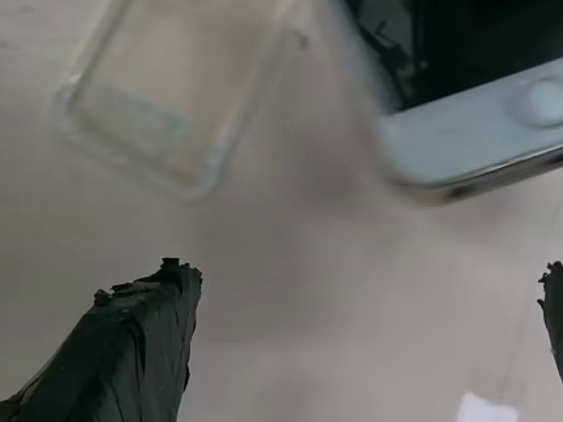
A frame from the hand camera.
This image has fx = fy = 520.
Q1. Estimate the true distance between the spot at pixel [226, 150] and the spot at pixel [112, 107]. Give it in inches. Digits only.
A1. 1.7

Q2. Where along the depth axis is the spot at pixel [31, 112], counting from the camera in inches? Digits only.
A2. 6.9

Q3. How much distance separates the camera from the spot at pixel [147, 107] in inches? Digits only.
A3. 7.6

